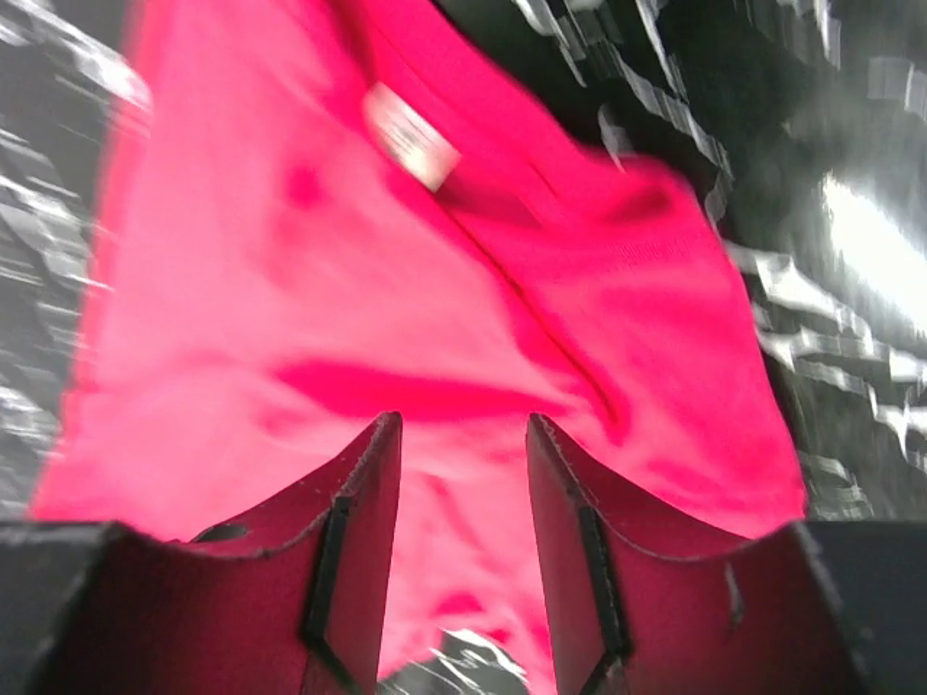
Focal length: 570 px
Q: Guess the length of the white label near x=413, y=144.
A: ~1.4 inches
Q: Grasp planning: width of the white label near x=413, y=144?
A: ~0.6 inches
Q: From this vantage point, how far off is the white label near x=413, y=144?
A: ~7.4 inches
